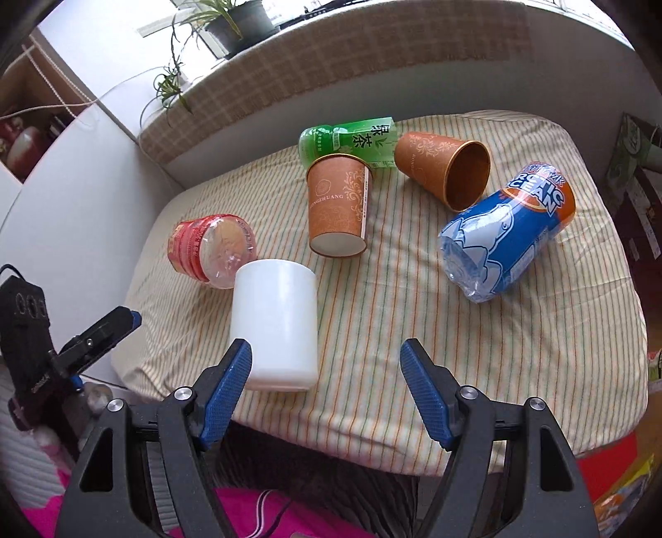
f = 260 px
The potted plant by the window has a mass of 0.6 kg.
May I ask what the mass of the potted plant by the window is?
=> The potted plant has a mass of 0.6 kg.
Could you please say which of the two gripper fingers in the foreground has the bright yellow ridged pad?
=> Neither finger has a yellow pad, as the ridged pads on both are blue.
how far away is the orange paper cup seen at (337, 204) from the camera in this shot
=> 20.8 cm
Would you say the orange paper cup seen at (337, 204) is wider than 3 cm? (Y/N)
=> Y
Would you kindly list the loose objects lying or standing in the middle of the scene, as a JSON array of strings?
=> ["green bottle", "brown paper cup", "brown paper cup", "blue and orange labelled bottle", "clear bottle with red label", "white cylindrical container"]
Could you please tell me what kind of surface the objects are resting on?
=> A table covered with a striped cloth
